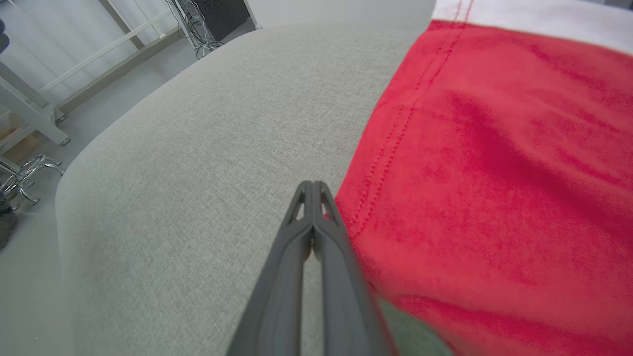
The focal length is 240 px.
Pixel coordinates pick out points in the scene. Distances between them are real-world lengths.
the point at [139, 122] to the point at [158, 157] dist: 12.0 centimetres.
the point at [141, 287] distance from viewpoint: 15.8 centimetres.
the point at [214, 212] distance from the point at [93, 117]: 285.1 centimetres.
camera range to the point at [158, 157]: 24.7 centimetres.
